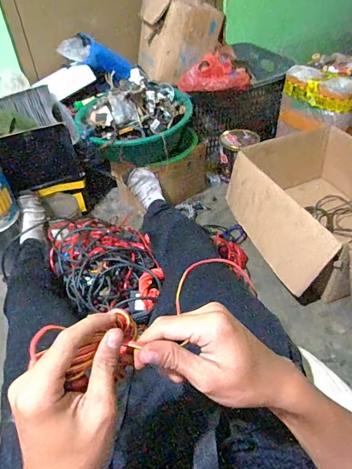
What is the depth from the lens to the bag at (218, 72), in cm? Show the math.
Edges: (177, 85), (250, 80)
Real size across the view ≈ 24.4 cm
Size in pixels = √((250 - 177)² + (85 - 80)²) = 73 px
Focal length ≈ 360 px
Depth = focal length · real size / size in pixels = 360 · 24.4 / 73 = 120.3 cm
